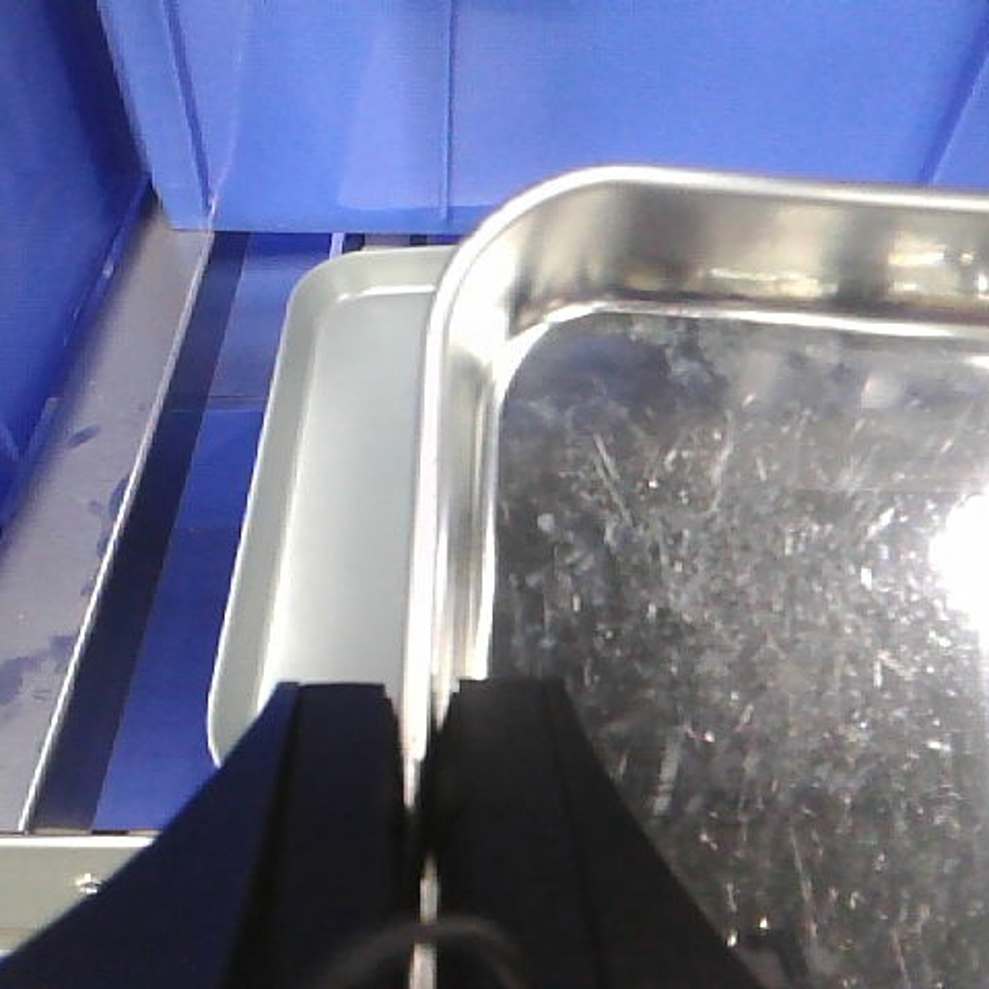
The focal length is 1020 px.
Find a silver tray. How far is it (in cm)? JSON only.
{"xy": [753, 468], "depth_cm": 22.9}
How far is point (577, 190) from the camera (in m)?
0.219
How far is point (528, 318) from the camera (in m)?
0.243
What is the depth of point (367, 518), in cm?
35.0
